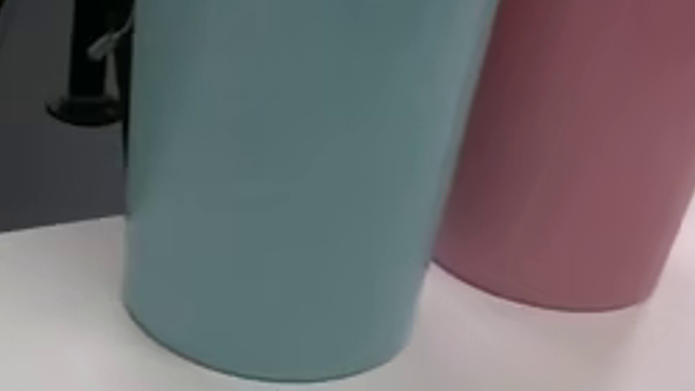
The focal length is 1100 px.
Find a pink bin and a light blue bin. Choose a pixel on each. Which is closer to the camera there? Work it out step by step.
Pink bin: pixel (629, 6), depth ≈ 49.5 cm
Light blue bin: pixel (308, 40), depth ≈ 40.8 cm
Depths: 40.8 < 49.5
Answer: light blue bin
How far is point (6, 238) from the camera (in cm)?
57.6
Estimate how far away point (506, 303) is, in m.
0.596
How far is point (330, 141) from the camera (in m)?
0.432
